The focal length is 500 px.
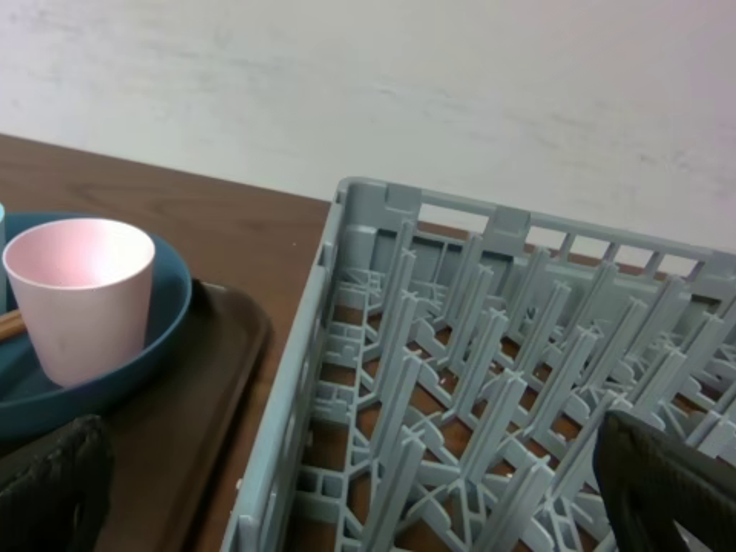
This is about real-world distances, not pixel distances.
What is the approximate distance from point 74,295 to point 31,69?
1.535 ft

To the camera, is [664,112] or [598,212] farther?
[598,212]

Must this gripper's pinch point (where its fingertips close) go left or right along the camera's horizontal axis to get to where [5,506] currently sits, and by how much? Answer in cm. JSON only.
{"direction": "left", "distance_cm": 4.4}

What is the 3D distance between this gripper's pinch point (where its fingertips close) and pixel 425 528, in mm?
185

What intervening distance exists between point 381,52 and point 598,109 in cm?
24.0

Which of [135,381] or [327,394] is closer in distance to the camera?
[135,381]

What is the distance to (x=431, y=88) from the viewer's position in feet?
1.766

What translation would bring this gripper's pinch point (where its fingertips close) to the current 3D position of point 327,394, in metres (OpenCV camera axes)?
(-0.021, 0.040, 0.216)

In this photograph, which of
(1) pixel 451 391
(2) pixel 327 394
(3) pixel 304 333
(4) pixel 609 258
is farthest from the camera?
(4) pixel 609 258

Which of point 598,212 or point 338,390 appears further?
point 598,212

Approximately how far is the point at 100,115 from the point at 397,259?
0.428 meters

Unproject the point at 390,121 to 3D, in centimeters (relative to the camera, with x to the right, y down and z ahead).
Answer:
(2.4, -17.2, 55.8)

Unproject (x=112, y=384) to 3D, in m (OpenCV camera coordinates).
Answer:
(-0.137, 0.058, 0.258)

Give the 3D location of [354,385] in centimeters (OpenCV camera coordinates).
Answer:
(-0.9, 7.0, 31.9)

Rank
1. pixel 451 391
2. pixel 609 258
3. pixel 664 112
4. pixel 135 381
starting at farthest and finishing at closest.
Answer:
1. pixel 664 112
2. pixel 609 258
3. pixel 451 391
4. pixel 135 381

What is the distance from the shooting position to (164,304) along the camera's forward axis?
0.326m

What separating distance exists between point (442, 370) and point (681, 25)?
16.66 inches

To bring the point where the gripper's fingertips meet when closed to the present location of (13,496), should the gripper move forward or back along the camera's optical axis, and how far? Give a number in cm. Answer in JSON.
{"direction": "back", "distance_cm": 2.8}

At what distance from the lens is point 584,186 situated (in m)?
0.583

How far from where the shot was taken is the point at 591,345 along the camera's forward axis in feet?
0.957

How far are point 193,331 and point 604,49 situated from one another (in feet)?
1.577

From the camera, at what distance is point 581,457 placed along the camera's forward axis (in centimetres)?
27.2

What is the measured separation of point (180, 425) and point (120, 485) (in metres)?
0.046

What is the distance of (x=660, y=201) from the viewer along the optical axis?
588mm

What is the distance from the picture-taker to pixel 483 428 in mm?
263

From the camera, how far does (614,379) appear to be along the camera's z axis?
0.402 m

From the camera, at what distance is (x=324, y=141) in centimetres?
57.3
